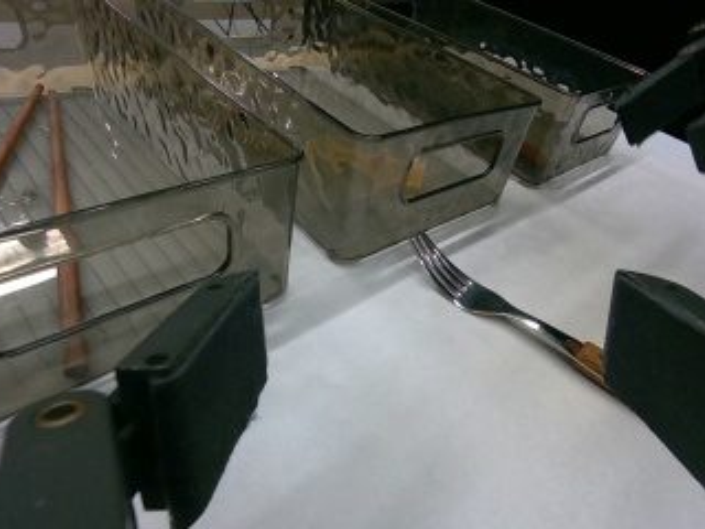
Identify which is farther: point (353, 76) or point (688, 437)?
point (353, 76)

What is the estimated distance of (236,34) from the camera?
0.43 meters

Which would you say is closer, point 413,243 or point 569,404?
point 569,404

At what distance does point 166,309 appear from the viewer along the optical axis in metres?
0.19

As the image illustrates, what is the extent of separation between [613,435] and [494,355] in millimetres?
62

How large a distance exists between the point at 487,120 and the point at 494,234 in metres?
0.08

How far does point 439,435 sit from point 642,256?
0.721 ft

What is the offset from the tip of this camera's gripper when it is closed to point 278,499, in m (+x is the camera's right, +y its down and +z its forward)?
(-0.045, 0.073, 0.053)

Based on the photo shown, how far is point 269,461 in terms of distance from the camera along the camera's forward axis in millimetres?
175

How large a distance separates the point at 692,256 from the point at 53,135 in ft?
1.43

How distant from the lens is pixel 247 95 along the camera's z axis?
277mm

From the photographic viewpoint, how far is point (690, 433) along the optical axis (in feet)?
0.24

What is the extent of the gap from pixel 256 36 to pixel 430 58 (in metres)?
0.18

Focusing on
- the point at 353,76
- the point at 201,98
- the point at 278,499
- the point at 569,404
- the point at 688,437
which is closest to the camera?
the point at 688,437

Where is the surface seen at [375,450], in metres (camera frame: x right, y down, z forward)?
(0.009, 0.072, 0.183)

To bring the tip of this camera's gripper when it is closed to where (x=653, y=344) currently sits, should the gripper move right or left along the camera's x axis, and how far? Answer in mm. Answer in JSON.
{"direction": "right", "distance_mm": 33}

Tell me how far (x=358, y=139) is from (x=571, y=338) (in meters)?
0.14

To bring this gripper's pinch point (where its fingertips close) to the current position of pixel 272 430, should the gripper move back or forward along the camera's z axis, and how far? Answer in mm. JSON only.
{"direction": "forward", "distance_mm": 72}

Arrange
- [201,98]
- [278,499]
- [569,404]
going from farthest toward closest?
1. [201,98]
2. [569,404]
3. [278,499]

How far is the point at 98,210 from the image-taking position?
14.8 centimetres

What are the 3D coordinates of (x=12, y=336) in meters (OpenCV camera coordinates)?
(-0.126, 0.027, 0.190)

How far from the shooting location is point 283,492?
167 mm

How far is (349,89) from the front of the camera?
1.447 feet

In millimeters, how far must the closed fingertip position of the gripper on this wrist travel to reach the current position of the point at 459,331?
132

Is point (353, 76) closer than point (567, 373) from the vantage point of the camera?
No

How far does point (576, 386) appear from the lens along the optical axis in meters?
0.22

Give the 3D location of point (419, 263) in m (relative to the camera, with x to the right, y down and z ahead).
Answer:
(0.039, -0.001, 0.274)
